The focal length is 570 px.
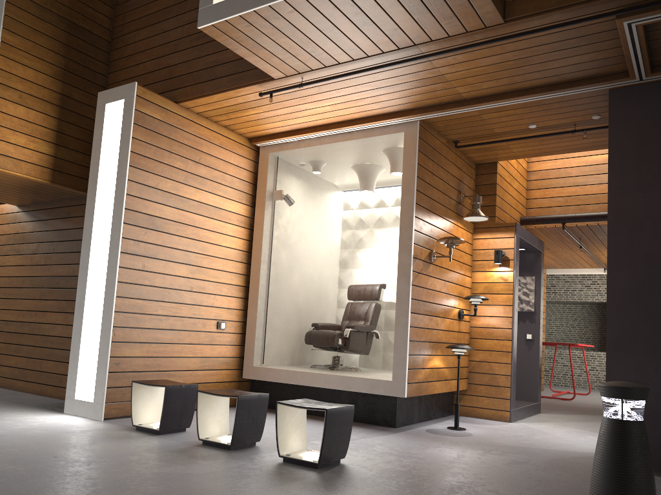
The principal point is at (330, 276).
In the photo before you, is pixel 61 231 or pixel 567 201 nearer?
pixel 61 231

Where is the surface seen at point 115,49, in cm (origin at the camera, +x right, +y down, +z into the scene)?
(-240, -252, 636)

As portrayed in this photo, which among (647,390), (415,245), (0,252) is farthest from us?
(0,252)

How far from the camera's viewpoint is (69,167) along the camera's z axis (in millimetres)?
5997

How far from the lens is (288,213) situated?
6927mm

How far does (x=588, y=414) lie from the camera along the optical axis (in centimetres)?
779

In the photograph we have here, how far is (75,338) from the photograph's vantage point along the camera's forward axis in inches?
209

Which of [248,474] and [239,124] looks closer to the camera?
[248,474]

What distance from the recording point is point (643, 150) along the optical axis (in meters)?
4.63

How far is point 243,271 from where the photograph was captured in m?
6.52

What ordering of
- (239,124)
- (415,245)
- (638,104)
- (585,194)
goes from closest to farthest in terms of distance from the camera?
(638,104) < (415,245) < (239,124) < (585,194)

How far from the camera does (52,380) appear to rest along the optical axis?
20.5ft

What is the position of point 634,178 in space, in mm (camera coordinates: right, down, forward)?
(2472, -796, 4643)

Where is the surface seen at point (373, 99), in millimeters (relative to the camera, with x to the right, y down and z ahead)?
(399, -1642, 5312)

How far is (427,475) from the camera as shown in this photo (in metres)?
3.69

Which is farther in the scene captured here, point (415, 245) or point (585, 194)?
point (585, 194)

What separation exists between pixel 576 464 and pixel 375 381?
1907 mm

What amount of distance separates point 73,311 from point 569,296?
1131 cm

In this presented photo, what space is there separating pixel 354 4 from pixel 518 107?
2.17m

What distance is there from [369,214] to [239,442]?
171 inches

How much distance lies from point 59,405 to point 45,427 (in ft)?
4.01

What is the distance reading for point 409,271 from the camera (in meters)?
5.47

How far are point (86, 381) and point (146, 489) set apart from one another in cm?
249
